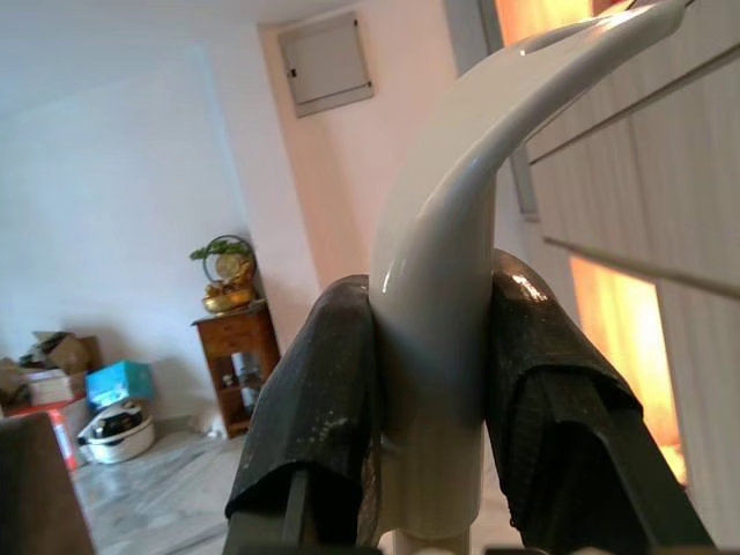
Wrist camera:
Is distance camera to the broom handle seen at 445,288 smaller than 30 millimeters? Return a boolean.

false

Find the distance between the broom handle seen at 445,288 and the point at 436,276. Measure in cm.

It comes to 0.2 centimeters.

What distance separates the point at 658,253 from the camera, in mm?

It's roughly 848 millimeters from the lens.

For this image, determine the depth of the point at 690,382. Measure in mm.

833 millimeters.

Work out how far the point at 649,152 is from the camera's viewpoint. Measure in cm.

Roughly 81.7 centimeters.

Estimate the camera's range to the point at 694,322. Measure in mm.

Approximately 774 millimeters.

